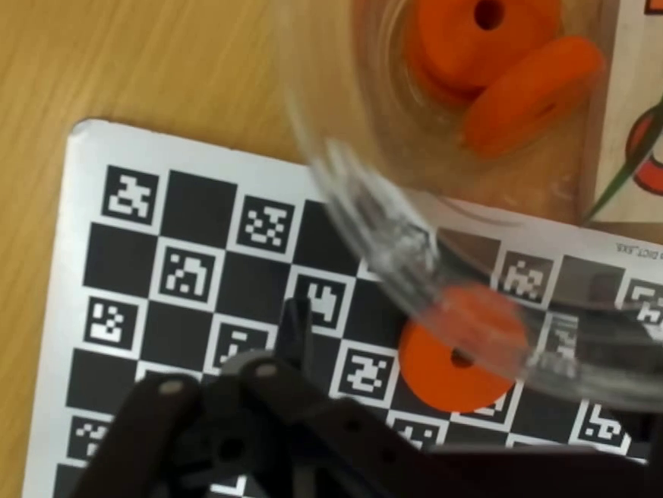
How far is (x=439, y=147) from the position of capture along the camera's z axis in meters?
0.16

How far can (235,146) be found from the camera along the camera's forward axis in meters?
0.17

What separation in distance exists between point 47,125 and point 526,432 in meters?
0.17

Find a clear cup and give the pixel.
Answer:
(378, 212)

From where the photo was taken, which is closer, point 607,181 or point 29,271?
point 607,181

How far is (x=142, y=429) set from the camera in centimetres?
9.9

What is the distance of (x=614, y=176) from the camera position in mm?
156

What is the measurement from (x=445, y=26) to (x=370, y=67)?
29mm

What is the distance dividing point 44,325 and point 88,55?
86mm

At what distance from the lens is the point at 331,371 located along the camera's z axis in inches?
6.85

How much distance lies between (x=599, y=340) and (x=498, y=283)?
33mm

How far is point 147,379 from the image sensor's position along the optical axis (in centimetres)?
11.2

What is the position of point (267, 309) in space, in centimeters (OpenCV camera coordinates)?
(-1.9, 1.8, 17.0)

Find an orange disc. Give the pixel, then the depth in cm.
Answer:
(433, 357), 16.3 cm

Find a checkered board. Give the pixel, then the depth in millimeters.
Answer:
(118, 258), 166 millimeters

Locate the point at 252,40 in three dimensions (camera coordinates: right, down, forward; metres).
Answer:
(-0.022, -0.059, 0.158)

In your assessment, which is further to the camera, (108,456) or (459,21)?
(459,21)

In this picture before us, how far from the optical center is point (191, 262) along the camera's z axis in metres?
0.17

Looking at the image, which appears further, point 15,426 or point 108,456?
point 15,426

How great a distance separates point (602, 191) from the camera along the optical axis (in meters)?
0.16
